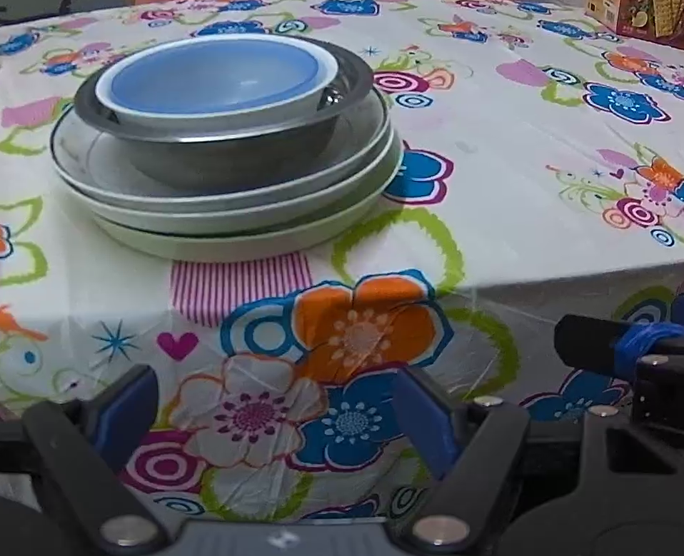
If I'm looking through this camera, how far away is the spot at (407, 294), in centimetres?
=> Roughly 22.0 cm from the viewpoint.
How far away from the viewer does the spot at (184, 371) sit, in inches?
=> Depth: 8.4 in.
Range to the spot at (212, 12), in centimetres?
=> Its depth is about 56.4 cm.
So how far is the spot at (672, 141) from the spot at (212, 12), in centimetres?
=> roughly 51.3 cm
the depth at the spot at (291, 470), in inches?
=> The depth is 9.9 in.
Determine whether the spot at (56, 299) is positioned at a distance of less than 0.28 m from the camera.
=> yep
